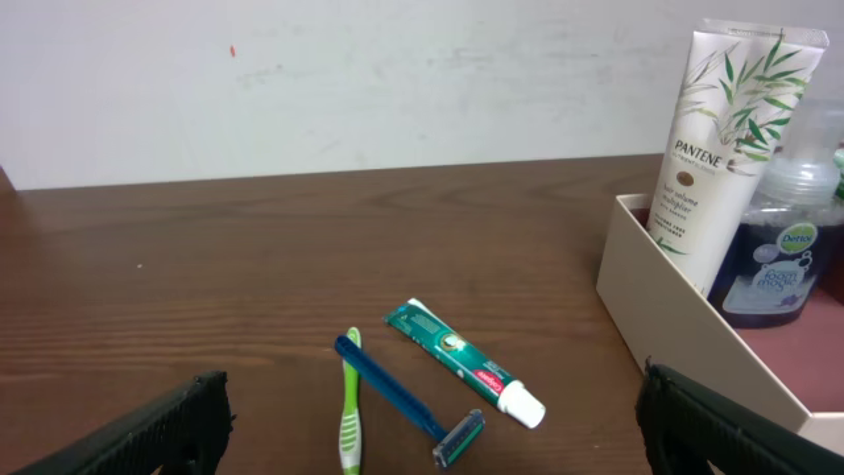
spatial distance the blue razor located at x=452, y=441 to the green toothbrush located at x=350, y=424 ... 6 centimetres
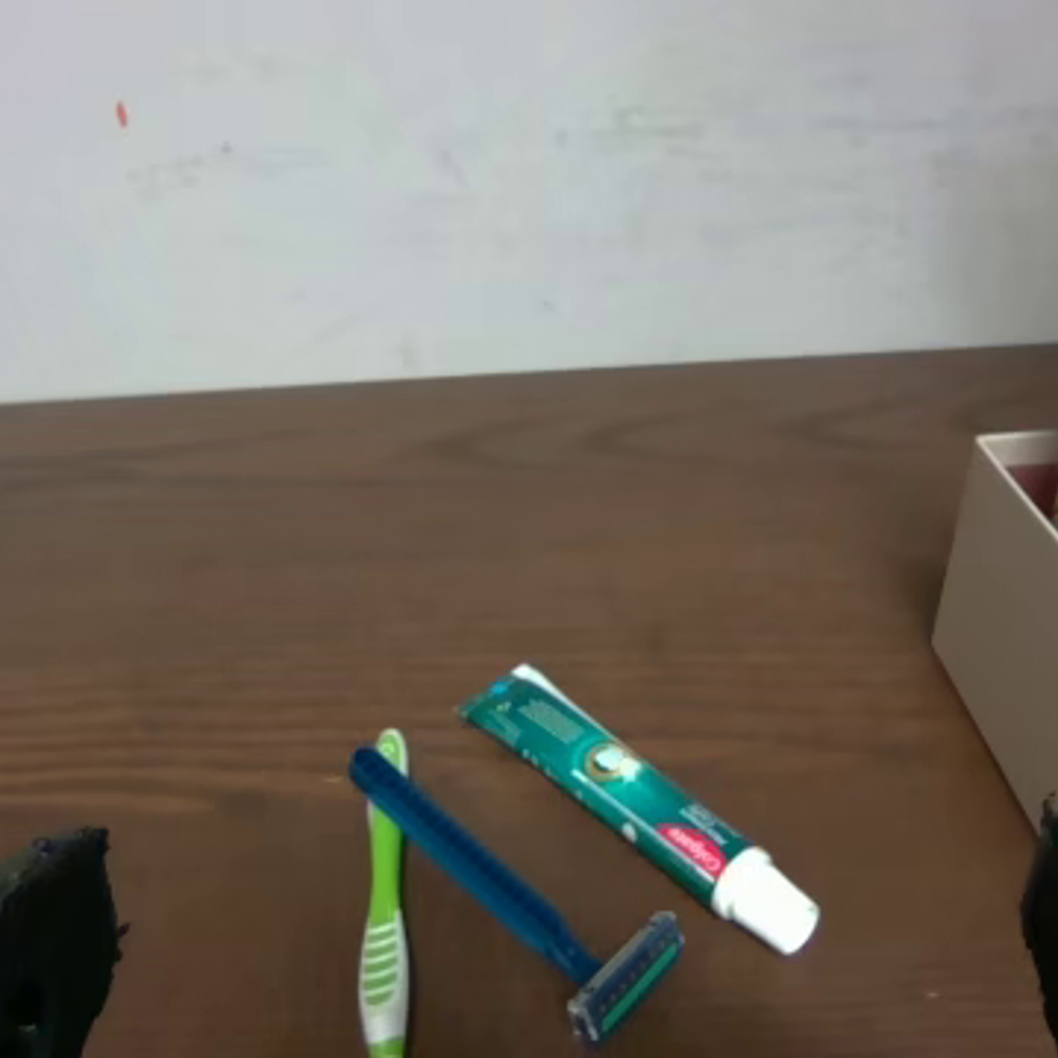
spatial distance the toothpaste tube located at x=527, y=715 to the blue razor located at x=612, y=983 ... 10 centimetres
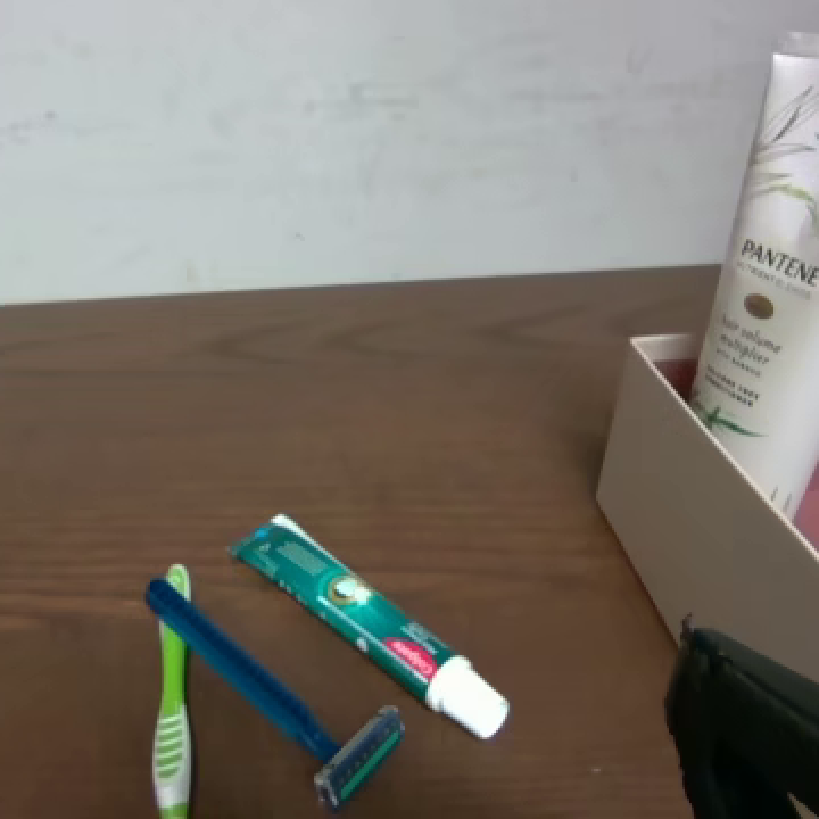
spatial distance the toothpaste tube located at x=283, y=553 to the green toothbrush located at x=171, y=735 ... 10 centimetres
